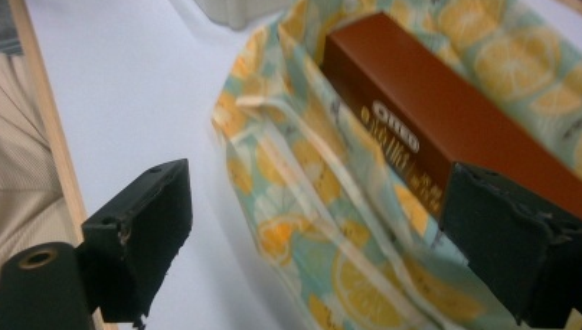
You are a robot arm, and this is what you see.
the long brown box located at (x=440, y=131) range from camera: 17 centimetres
less depth (the surface at (x=92, y=199) vs the surface at (x=33, y=239)): the surface at (x=92, y=199)
lens-to-surface at (x=187, y=254) distance: 18 centimetres
farther object (the surface at (x=414, y=48) | the surface at (x=143, y=300)): the surface at (x=414, y=48)
the surface at (x=100, y=193) depth value: 20 centimetres
the surface at (x=464, y=235) depth estimate: 8 centimetres
